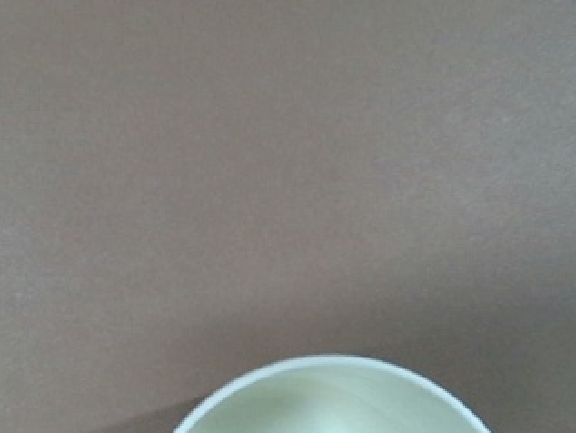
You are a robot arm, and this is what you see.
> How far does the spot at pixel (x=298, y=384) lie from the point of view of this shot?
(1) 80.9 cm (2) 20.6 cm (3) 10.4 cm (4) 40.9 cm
(2) 20.6 cm
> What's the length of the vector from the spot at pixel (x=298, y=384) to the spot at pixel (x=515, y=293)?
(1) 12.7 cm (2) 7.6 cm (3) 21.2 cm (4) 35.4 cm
(2) 7.6 cm
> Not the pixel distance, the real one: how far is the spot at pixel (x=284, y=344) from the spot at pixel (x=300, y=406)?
2.0 cm
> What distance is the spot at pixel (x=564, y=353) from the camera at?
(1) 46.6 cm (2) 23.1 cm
(2) 23.1 cm
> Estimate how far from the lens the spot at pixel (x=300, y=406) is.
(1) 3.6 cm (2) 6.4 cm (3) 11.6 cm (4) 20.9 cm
(4) 20.9 cm
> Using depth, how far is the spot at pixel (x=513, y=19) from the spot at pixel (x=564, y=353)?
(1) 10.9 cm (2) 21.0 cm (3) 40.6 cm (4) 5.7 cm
(1) 10.9 cm
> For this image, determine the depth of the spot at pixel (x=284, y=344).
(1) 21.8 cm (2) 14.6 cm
(1) 21.8 cm
